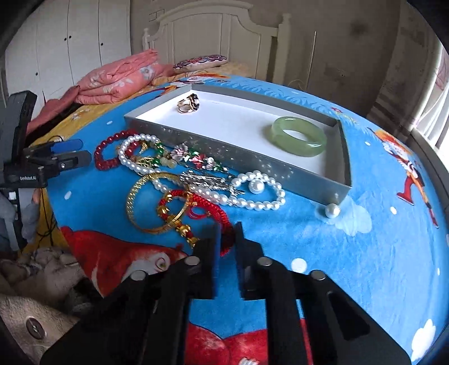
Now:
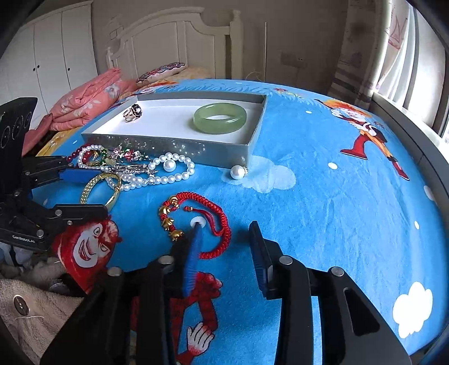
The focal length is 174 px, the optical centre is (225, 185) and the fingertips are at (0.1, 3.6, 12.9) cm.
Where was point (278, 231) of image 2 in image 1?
[362, 275]
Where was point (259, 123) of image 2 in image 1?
[349, 158]
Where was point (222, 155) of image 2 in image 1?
[316, 188]
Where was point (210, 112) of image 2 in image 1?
[285, 126]
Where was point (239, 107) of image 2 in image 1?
[317, 128]
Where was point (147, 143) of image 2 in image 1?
[221, 150]
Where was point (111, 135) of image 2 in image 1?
[168, 128]
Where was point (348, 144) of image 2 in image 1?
[400, 187]
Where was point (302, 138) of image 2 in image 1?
[369, 175]
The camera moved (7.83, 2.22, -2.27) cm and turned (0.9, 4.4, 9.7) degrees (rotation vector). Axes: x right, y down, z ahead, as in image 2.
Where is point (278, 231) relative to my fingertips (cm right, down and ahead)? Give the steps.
In image 1: (362, 275)
Lens distortion: too large to triangulate
Estimated depth ≈ 12.8 cm
Right of the camera ≈ 4.2 cm
Down from the camera ≈ 3.6 cm
Offset = (right, down, depth) - fingertips = (4.2, 3.6, 12.8) - (0.1, 3.6, 12.9) = (4.1, 0.0, -0.1) cm
Would closing now pinch that exact spot? maybe
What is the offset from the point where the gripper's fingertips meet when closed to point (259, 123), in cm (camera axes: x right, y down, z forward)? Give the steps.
In image 1: (349, 158)
Lens distortion: too large to triangulate
Estimated depth ≈ 18.4 cm
Right of the camera ≈ 3.8 cm
Down from the camera ≈ -7.1 cm
Offset = (right, down, depth) - fingertips = (3.8, -7.1, 18.4) - (0.1, 3.6, 12.9) = (3.7, -10.7, 5.5) cm
Would closing now pinch that exact spot? no
